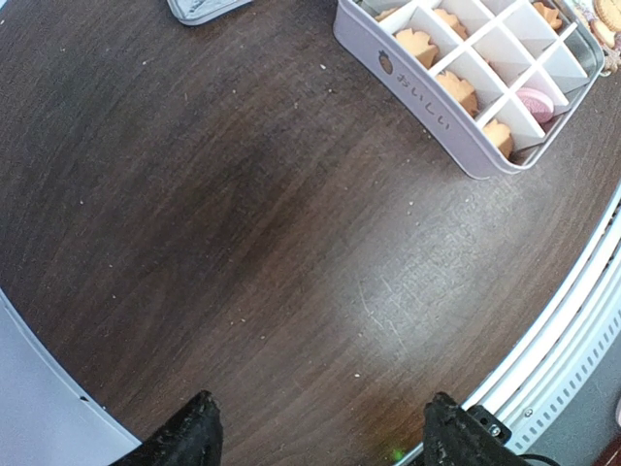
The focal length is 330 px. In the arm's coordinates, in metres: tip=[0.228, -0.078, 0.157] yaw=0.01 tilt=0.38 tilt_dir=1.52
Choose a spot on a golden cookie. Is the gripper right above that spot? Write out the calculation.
Golden cookie: at (414, 43)
Spot straight below the gripper: (317, 303)
Error right in the picture: about 0.069 m
Error up in the picture: about 0.192 m
Picture right, in the arm's axes = (cos(yaw), sin(yaw)) = (cos(0.01), sin(0.01)) = (1.000, 0.010)
Picture up, in the arm's axes = (-sin(yaw), cos(yaw)) = (-0.010, 1.000)
Move = error right * picture right + error up * picture up = 0.069 * (1.000, 0.010) + 0.192 * (-0.010, 1.000) = (0.067, 0.193) m
New position = tip + move = (0.228, -0.078) + (0.067, 0.193) = (0.295, 0.115) m
Length of the move = sqrt(0.067^2 + 0.193^2) = 0.204 m
Lined up (within 0.02 m)? 0.204 >= 0.02, so no
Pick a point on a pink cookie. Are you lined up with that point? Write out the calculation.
Pink cookie: at (538, 102)
Spot straight below the gripper: (317, 303)
Error right in the picture: about 0.168 m
Error up in the picture: about 0.156 m
Picture right, in the arm's axes = (cos(yaw), sin(yaw)) = (cos(0.01), sin(0.01)) = (1.000, 0.010)
Picture up, in the arm's axes = (-sin(yaw), cos(yaw)) = (-0.010, 1.000)
Move = error right * picture right + error up * picture up = 0.168 * (1.000, 0.010) + 0.156 * (-0.010, 1.000) = (0.166, 0.158) m
New position = tip + move = (0.228, -0.078) + (0.166, 0.158) = (0.394, 0.080) m
Length of the move = sqrt(0.166^2 + 0.158^2) = 0.229 m
Lined up (within 0.02 m)? 0.229 >= 0.02, so no
